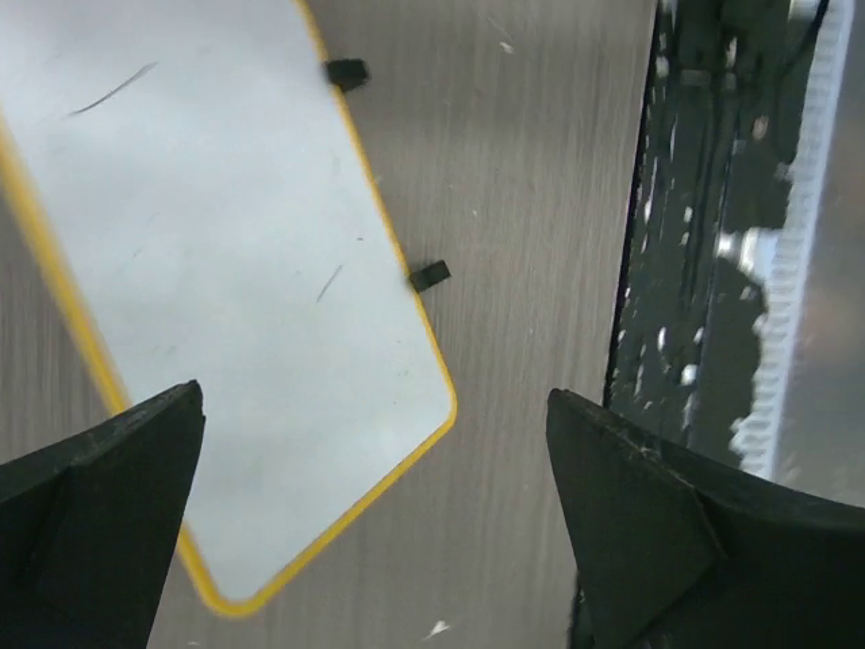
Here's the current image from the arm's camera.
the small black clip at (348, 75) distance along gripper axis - 274 mm
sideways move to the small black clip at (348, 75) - left 19 mm
